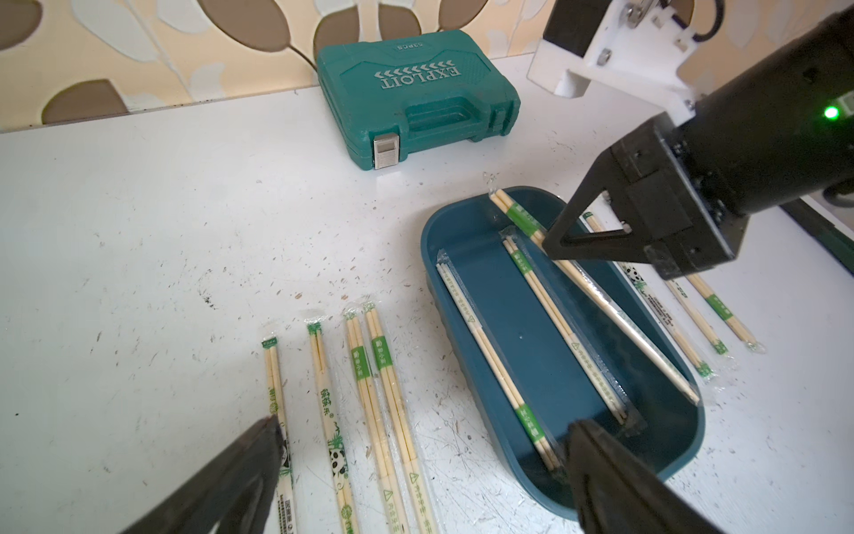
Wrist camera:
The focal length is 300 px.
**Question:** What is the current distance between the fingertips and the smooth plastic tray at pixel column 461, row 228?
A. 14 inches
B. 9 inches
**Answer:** B.

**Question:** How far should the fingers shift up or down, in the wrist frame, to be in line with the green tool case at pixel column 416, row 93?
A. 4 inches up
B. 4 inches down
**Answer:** A.

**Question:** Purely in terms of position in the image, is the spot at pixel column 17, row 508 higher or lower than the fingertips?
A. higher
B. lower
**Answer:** B.

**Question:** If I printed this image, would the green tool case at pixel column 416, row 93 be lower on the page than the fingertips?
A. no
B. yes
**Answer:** A.

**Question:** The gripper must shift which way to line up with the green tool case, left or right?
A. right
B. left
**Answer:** B.

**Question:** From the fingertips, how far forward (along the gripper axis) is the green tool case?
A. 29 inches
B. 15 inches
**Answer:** B.

